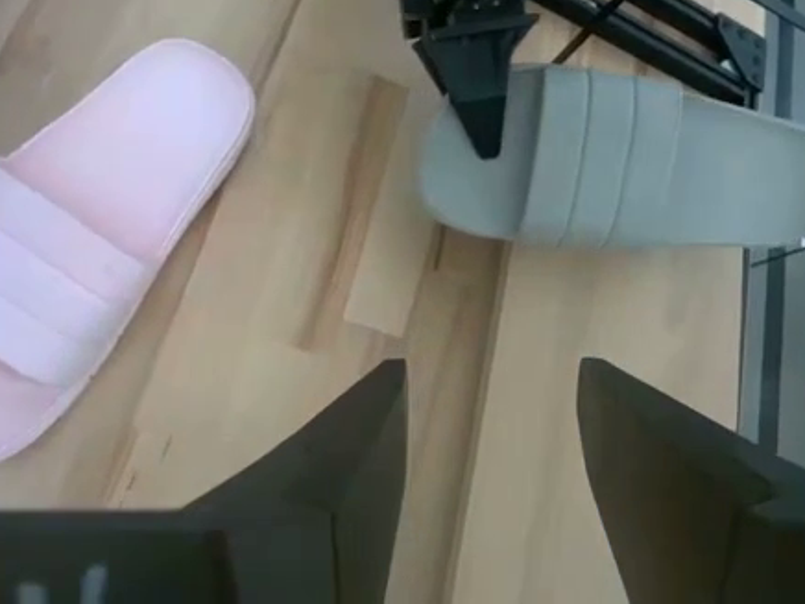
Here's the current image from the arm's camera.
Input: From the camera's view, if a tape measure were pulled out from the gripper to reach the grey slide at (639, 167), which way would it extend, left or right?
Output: right
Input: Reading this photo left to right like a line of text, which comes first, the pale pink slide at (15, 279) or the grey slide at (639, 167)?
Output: the pale pink slide
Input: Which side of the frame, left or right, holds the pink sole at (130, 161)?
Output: left
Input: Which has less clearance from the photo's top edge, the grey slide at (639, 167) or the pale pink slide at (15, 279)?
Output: the grey slide
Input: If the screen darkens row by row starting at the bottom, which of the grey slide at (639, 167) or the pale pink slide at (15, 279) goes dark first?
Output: the pale pink slide
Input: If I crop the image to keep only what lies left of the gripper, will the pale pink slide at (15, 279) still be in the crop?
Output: yes
